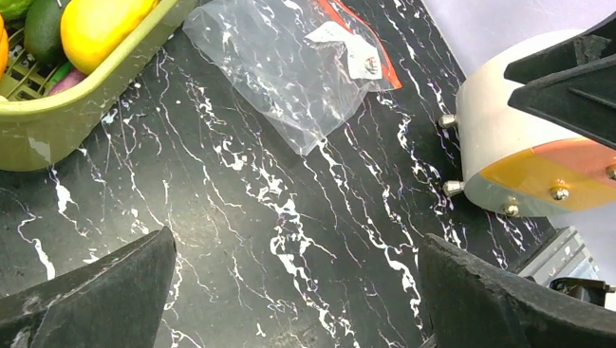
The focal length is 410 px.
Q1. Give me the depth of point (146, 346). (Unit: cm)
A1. 12.2 cm

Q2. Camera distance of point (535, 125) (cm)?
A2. 50.9 cm

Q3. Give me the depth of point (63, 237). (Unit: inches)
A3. 15.1 in

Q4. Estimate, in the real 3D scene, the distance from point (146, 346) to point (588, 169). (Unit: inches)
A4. 22.4 in

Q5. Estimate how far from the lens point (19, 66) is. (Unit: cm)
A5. 39.7 cm

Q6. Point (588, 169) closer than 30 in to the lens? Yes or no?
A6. yes

